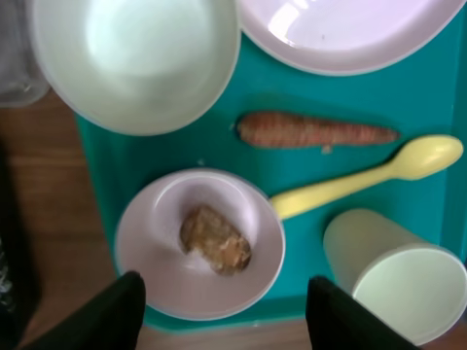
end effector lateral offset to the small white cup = Right 11.2 centimeters.
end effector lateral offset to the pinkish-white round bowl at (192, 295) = Left 2.7 centimeters.
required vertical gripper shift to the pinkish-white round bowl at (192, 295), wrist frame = Down 12.2 centimeters.
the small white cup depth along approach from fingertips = 8.0 centimeters.
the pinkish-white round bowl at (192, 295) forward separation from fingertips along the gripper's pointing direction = 11.2 centimeters.
